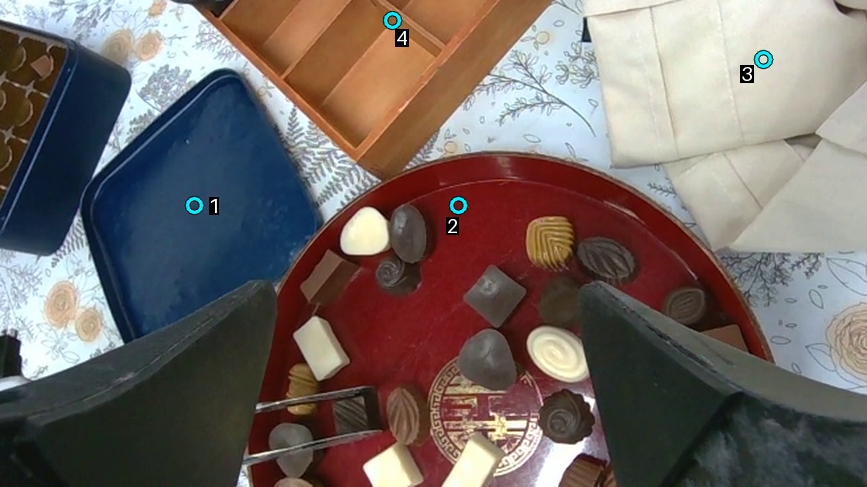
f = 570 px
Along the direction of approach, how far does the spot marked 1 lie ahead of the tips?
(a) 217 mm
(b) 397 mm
(a) 217 mm

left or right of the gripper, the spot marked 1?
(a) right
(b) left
(b) left

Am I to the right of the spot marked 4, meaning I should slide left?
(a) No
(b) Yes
(b) Yes

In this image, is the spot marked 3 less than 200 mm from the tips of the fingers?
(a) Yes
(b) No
(b) No

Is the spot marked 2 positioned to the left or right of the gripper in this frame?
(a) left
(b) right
(b) right

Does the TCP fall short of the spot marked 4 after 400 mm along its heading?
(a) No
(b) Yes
(a) No

